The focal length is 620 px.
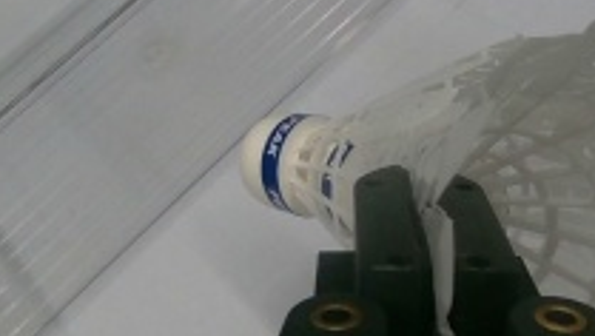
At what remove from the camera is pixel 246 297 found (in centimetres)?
21.0

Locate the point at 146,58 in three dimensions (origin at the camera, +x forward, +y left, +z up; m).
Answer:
(0.296, 0.068, 0.050)

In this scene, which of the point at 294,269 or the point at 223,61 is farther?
the point at 223,61

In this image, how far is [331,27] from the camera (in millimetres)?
266

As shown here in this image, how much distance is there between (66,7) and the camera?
1.129 ft

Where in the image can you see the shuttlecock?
(559, 132)

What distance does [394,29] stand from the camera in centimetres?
25.3

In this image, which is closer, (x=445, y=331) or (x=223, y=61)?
(x=445, y=331)

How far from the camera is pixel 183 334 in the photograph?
21.1cm

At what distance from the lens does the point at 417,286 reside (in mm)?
78

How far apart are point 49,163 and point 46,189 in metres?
0.013

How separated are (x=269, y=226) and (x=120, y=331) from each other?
63 mm

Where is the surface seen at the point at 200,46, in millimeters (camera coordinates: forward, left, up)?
(287, 42, 54)

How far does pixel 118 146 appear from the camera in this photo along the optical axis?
10.65 inches

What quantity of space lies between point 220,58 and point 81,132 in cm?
6.9

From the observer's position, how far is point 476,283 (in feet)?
0.252

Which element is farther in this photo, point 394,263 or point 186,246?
point 186,246

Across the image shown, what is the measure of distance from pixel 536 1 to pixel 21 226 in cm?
22.6
